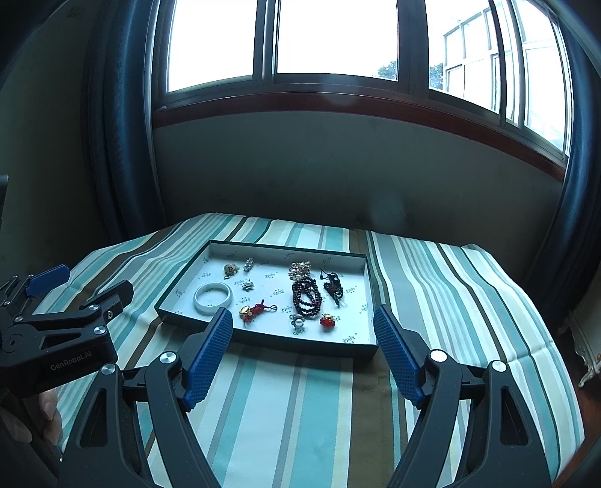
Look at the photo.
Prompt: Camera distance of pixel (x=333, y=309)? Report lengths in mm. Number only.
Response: 363

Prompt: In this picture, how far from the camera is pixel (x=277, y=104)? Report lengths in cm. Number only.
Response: 68.0

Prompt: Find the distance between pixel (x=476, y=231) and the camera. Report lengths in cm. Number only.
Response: 78.9

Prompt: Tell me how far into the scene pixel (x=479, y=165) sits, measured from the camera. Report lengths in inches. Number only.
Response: 25.7

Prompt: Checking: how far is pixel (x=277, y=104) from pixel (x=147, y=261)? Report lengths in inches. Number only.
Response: 25.5

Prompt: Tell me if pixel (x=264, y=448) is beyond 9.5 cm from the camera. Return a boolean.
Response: True

